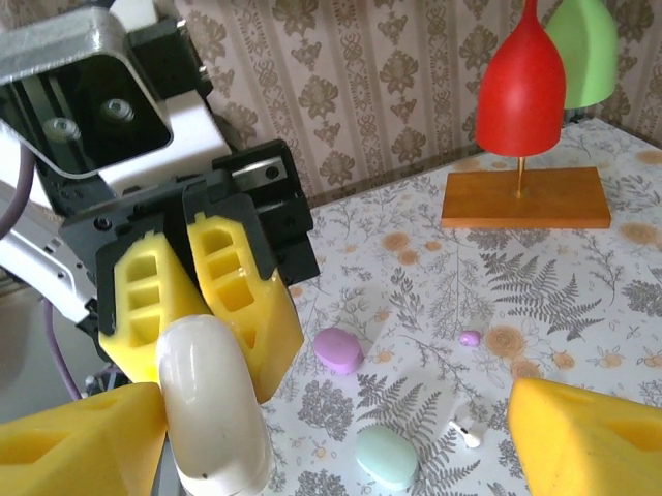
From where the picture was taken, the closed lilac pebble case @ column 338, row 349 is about 0.45 meters away.
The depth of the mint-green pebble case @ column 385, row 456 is 0.35 meters.
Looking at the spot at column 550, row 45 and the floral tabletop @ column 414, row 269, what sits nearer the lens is the spot at column 550, row 45.
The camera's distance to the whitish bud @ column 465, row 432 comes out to 0.36 meters.
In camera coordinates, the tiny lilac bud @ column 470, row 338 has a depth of 0.43 meters.
